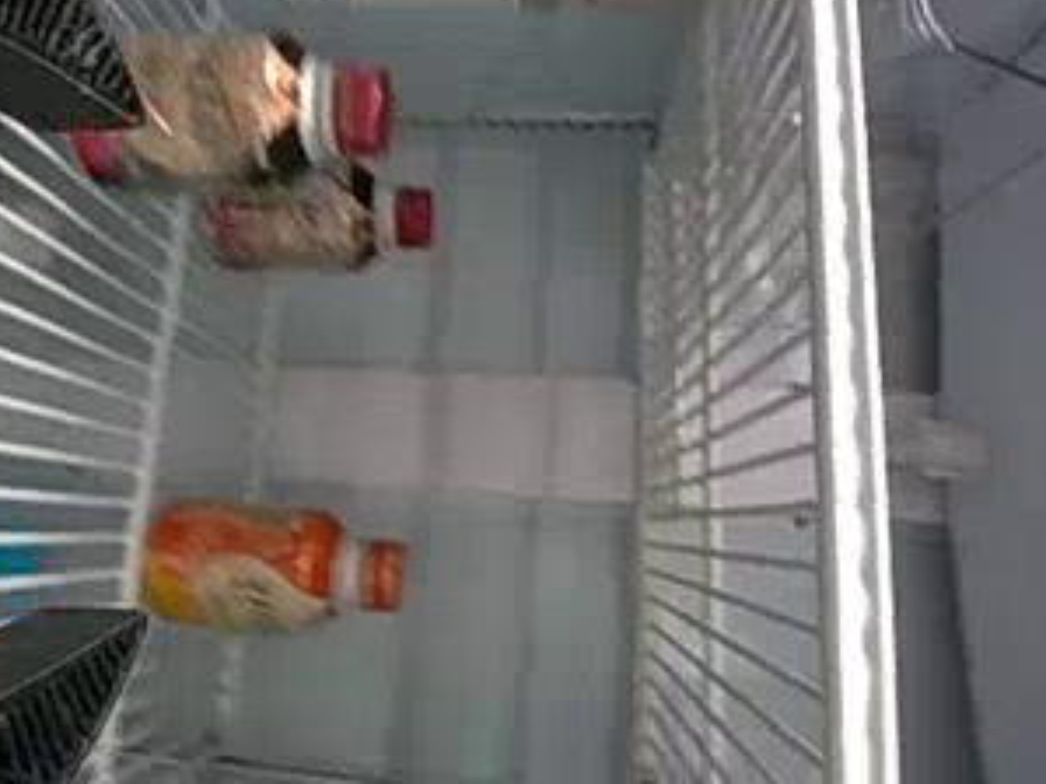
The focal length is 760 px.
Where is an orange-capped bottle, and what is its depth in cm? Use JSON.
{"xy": [253, 568], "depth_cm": 37.3}
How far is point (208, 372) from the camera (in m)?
0.536
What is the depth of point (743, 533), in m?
0.520
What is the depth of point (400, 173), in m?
0.600
